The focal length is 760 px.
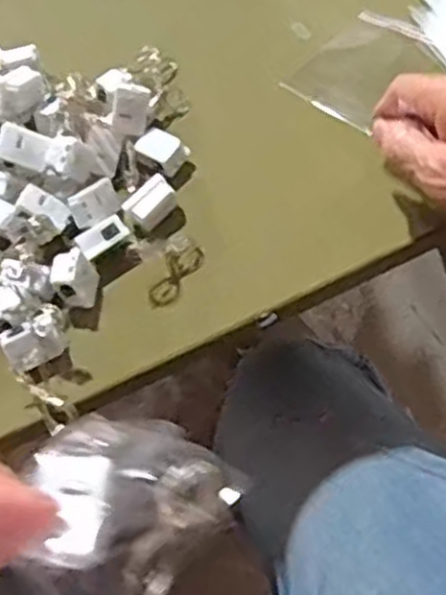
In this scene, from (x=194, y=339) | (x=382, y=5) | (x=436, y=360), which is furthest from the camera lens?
(x=436, y=360)

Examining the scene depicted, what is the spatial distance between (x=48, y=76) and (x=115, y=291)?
6.52 inches

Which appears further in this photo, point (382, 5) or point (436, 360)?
point (436, 360)

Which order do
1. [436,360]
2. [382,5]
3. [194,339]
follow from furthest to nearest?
[436,360], [382,5], [194,339]

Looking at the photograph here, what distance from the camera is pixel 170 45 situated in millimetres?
480

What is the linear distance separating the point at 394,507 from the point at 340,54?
0.266m

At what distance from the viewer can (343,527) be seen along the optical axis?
420mm

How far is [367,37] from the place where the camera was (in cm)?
46.2

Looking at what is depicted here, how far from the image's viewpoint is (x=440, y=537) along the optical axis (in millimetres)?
411

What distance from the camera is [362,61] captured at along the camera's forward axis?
1.489 ft

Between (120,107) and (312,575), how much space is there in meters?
0.275

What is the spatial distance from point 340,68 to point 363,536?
268mm

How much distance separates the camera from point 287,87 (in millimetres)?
454

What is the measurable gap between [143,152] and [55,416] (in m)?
0.148

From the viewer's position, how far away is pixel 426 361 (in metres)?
0.939

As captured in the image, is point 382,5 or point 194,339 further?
point 382,5

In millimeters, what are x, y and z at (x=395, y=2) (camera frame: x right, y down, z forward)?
(114, -196, 477)

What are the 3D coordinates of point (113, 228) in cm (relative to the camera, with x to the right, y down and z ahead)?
(-5.5, -3.6, 39.3)

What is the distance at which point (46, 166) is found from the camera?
1.292 ft

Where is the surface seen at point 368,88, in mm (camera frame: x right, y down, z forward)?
(88, -126, 443)

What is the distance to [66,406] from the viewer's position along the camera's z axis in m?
0.356

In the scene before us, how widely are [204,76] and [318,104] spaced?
2.93 inches
